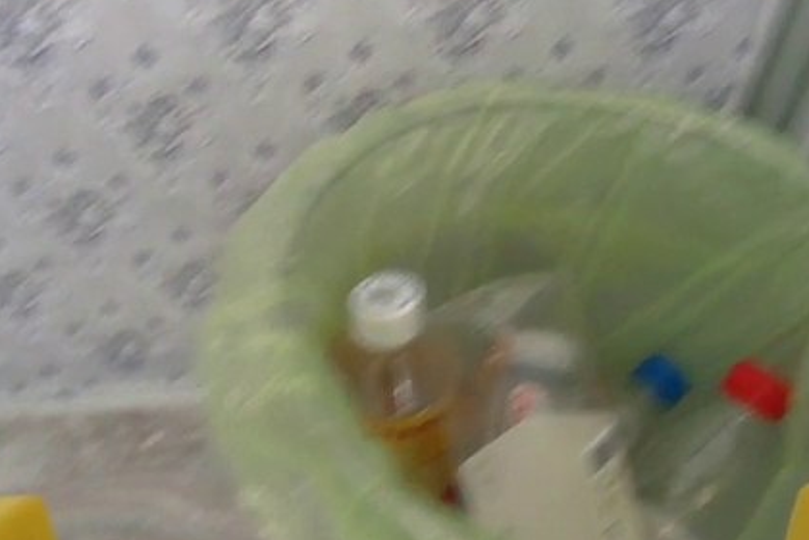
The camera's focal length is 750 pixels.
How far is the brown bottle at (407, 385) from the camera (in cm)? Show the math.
Physical size ≈ 10.0 cm
Endpoints: (362, 284), (452, 485)
Apparent size = √((452 - 362)² + (485 - 284)²) = 220 px
Distance from the camera = focal length × physical size / apparent size = 750 × 10.0 / 220 = 34.1 cm
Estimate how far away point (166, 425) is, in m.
0.551
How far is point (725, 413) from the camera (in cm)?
37.6
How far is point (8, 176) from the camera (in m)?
0.440
